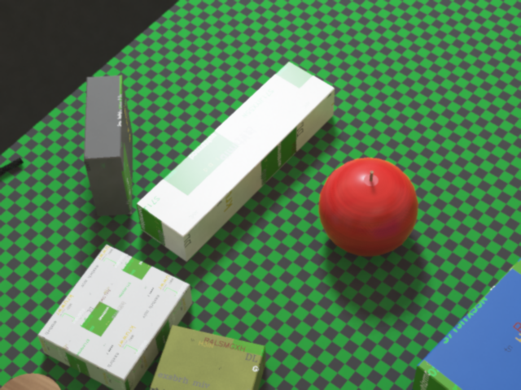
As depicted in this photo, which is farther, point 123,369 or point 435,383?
point 123,369

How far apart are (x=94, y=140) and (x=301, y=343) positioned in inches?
8.55

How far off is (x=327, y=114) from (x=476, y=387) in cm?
30.5

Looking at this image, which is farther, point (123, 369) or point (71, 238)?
point (71, 238)

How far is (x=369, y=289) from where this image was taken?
84.6 cm

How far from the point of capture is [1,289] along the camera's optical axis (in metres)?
0.852

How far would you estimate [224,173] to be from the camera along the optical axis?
867mm

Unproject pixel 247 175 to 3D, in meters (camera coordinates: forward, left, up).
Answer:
(0.868, 0.010, 0.016)

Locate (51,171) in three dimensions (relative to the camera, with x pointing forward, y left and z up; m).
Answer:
(0.918, 0.173, 0.020)

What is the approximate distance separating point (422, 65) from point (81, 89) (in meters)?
0.299

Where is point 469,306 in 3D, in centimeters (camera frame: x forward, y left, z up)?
(83.5, -15.7, -8.4)

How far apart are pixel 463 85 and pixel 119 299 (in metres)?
0.361

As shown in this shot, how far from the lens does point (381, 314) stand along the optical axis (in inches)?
32.80

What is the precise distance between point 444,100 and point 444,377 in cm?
31.2

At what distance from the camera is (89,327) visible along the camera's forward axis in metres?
0.799

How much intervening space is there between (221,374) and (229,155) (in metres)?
0.186

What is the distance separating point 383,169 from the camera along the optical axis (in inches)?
32.57

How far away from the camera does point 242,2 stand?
3.369 ft

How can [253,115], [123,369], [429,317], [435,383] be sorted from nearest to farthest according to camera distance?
[435,383]
[123,369]
[429,317]
[253,115]

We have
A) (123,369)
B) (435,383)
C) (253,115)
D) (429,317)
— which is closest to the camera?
(435,383)

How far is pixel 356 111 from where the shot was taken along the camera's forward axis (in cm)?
94.8

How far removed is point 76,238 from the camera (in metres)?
0.878

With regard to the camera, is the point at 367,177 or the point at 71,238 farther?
the point at 71,238
